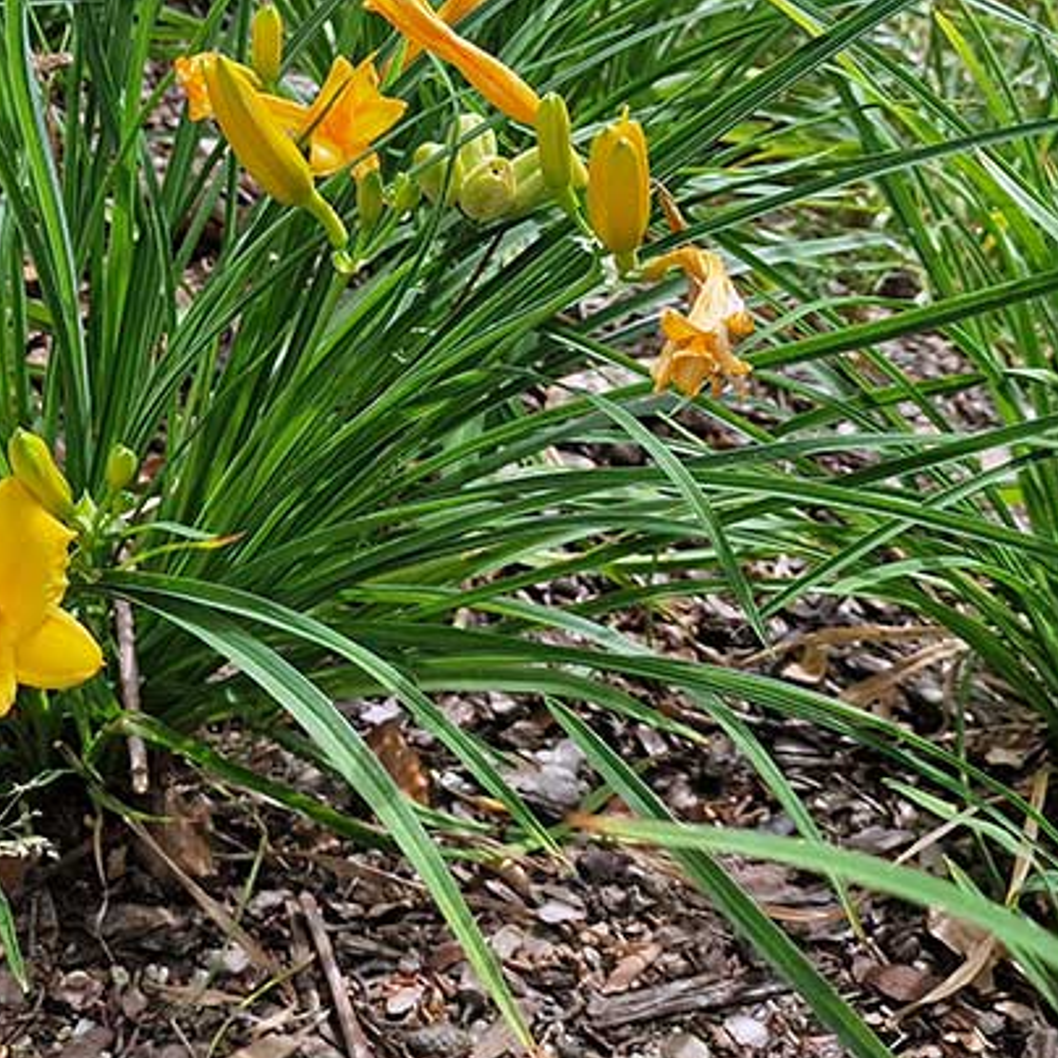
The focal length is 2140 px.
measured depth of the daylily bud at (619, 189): 57.0 cm
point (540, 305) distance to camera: 69.4 cm
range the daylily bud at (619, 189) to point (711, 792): 29.8 cm
